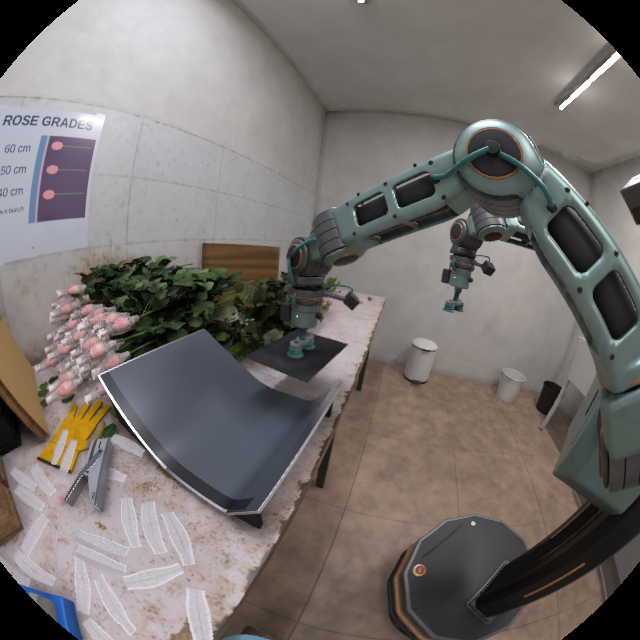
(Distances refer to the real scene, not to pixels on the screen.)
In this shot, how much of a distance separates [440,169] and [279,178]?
5.330 ft

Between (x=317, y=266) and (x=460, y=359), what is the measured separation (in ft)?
7.59

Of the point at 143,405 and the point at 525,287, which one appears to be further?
the point at 525,287

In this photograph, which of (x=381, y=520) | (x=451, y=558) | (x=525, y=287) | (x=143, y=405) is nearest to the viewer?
(x=143, y=405)

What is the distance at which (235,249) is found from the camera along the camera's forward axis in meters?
0.98

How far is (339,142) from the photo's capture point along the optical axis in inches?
76.95

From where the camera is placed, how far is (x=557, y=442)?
43.95 inches

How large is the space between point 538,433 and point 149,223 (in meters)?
2.88

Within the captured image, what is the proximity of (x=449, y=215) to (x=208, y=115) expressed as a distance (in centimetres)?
120.7

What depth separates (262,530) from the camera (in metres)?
0.22

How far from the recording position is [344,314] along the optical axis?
1175mm

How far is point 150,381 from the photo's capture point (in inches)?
14.17

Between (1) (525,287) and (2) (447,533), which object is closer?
(2) (447,533)

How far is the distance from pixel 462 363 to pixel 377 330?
0.97 meters

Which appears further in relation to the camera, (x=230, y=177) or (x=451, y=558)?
(x=230, y=177)

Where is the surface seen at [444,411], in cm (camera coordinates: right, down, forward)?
(99.7, 73.2, 166.2)

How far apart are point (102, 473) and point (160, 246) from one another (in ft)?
2.85

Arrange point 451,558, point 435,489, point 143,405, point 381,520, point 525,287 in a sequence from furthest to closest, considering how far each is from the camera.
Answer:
1. point 525,287
2. point 435,489
3. point 381,520
4. point 451,558
5. point 143,405

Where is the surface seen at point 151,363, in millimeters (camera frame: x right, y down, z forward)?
(-330, 85, 388)

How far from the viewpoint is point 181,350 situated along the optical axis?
0.46 metres

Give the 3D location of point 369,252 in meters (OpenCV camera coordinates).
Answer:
(0.468, -0.638, 2.190)

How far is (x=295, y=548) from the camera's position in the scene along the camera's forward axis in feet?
2.22

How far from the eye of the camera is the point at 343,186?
82.07 inches
